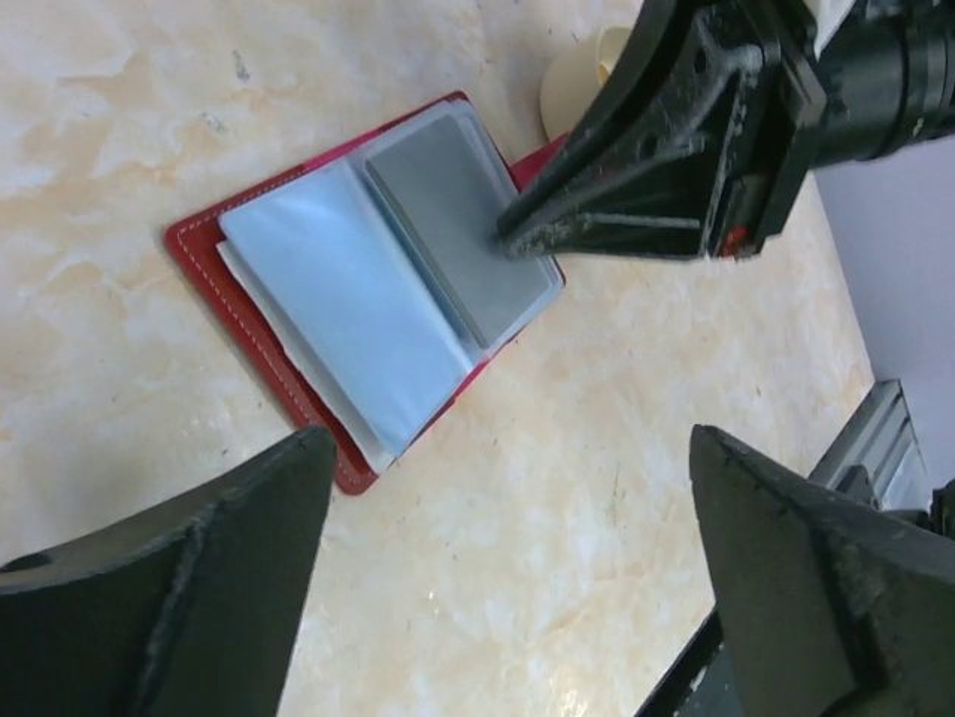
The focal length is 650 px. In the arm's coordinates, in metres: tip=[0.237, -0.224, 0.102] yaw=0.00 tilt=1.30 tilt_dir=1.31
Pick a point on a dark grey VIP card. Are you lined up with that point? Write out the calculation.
Dark grey VIP card: pixel (439, 193)
Spot straight below the gripper: (321, 483)
Error right in the image ≈ 0.029 m
Error up in the image ≈ 0.116 m
Image right, in the arm's axes = (cos(yaw), sin(yaw)) = (cos(0.00), sin(0.00)) = (1.000, 0.000)
Image up, in the arm's axes = (-sin(yaw), cos(yaw)) = (0.000, 1.000)
Move = error right × image right + error up × image up = 0.029 × (1.000, 0.000) + 0.116 × (0.000, 1.000) = (0.029, 0.116) m
New position = tip + move = (0.237, -0.224) + (0.029, 0.116) = (0.266, -0.108) m
Distance to move = √(0.029² + 0.116²) = 0.120 m
Lined up (within 0.02 m)? 0.120 ≥ 0.02, so no
